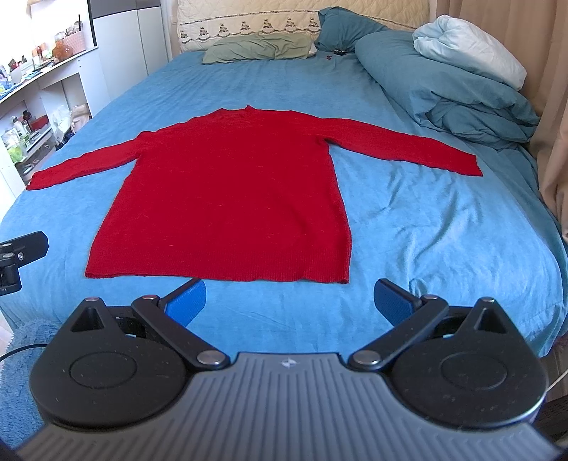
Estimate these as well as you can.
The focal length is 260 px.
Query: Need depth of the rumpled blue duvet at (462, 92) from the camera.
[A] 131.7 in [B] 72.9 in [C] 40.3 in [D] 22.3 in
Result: D
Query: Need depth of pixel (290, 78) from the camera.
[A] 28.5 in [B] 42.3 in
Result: B
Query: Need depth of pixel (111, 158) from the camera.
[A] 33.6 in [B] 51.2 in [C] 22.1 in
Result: C
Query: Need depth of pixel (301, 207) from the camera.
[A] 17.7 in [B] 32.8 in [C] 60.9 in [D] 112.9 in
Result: A
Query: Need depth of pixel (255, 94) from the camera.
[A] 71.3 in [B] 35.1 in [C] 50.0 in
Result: B
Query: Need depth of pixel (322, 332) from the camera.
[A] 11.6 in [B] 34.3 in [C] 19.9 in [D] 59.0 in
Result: A
